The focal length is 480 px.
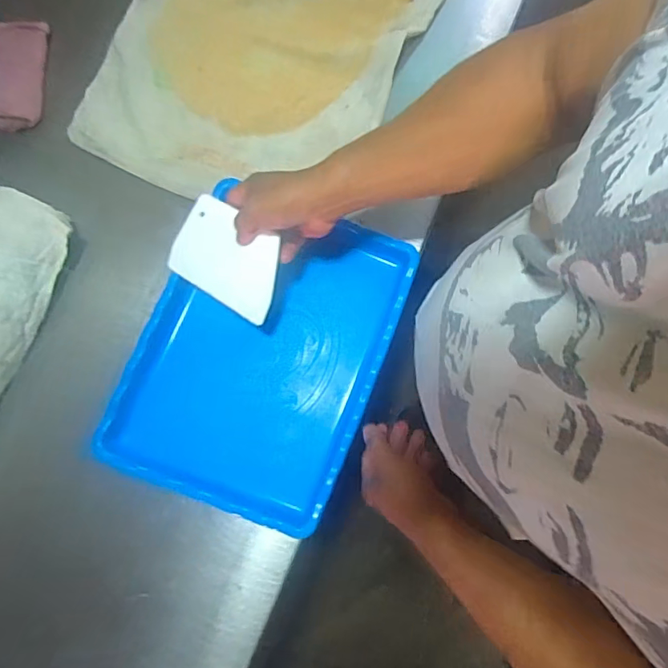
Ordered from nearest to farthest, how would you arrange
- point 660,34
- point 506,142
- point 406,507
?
point 660,34
point 506,142
point 406,507

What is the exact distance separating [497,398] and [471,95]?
260 mm

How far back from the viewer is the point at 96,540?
60.8cm

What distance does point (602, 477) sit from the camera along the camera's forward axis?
21.8cm

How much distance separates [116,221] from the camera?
2.237 feet

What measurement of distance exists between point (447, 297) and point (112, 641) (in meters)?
0.543

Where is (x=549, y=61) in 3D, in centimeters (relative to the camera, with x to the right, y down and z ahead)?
(16.5, -20.7, 34.7)

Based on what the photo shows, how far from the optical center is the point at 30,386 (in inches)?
25.70

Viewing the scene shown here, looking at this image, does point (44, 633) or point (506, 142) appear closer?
point (506, 142)

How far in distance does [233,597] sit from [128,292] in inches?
16.07

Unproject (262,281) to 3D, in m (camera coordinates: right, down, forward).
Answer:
(-0.078, -0.061, 0.560)

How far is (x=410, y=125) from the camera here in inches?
16.98

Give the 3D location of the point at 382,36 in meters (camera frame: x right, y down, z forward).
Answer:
(0.076, -0.445, 0.707)

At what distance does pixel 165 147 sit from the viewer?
69.2cm

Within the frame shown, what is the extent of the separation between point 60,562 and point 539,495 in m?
0.570

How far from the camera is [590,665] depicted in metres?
0.338

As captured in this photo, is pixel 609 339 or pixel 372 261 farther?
pixel 372 261

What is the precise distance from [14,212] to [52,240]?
0.049 metres

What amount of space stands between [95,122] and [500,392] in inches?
26.96

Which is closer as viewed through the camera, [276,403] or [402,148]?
[402,148]

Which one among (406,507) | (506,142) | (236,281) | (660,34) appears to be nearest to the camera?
(660,34)

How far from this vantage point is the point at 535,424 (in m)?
0.270

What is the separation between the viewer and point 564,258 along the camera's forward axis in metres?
0.251
